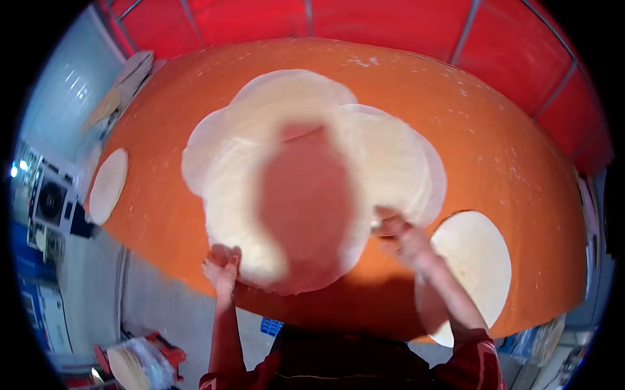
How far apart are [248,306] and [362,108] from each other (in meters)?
0.66

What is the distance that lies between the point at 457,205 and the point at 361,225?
305 millimetres

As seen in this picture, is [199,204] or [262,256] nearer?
[262,256]

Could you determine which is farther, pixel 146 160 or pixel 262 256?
pixel 146 160

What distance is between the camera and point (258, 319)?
1.20 metres

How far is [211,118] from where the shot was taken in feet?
1.95

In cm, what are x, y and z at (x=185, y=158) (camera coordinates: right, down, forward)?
(-44.3, -17.5, 56.0)

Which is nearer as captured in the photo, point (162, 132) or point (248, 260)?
point (248, 260)

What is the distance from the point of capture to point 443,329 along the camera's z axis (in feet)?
1.20

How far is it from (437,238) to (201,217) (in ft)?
2.08

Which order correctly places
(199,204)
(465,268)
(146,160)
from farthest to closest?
(146,160) > (199,204) > (465,268)

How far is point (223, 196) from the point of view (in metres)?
0.51

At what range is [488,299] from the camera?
0.38 m

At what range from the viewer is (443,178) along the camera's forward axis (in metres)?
0.49

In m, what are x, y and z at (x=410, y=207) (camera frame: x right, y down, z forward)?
(0.241, -0.007, 0.468)

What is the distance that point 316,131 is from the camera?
0.55m

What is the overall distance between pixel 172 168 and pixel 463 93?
123.8 cm

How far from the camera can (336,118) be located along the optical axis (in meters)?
0.55

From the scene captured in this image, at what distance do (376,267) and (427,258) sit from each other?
14.9 centimetres

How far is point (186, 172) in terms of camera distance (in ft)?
1.80

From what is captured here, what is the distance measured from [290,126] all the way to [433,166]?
0.44 metres

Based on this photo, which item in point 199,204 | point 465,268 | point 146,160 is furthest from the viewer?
point 146,160

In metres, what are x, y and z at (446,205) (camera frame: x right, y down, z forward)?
(0.363, -0.013, 0.468)
